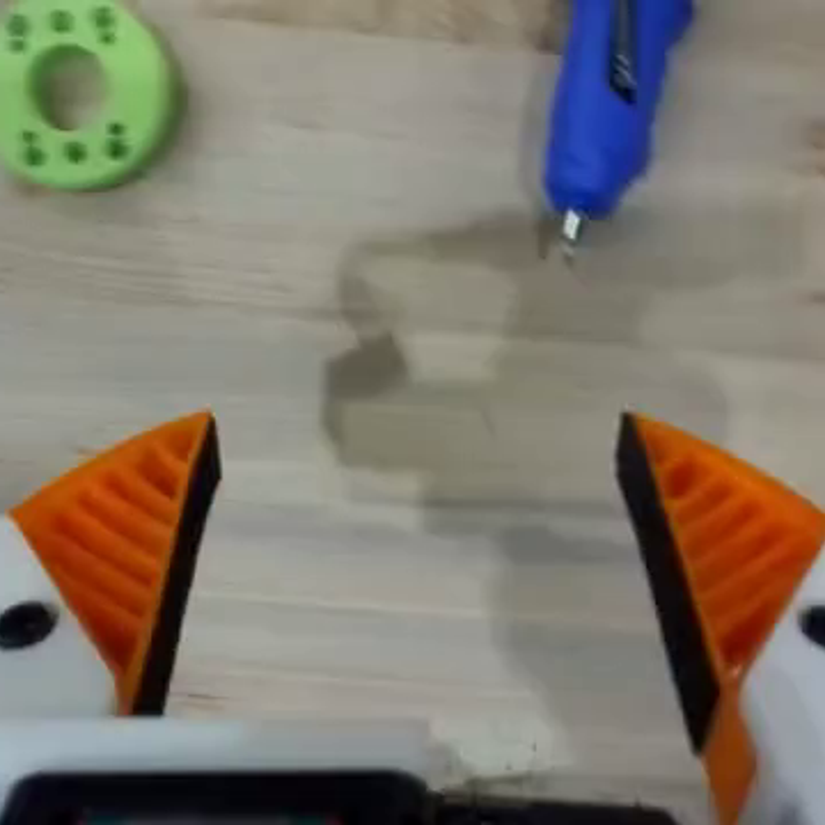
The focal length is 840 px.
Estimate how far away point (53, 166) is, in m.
0.383
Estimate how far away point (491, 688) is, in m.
0.436
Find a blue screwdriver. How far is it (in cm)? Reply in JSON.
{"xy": [624, 33], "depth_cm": 35.7}
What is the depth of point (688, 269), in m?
0.410
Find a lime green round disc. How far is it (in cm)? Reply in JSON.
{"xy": [90, 156], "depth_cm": 38.2}
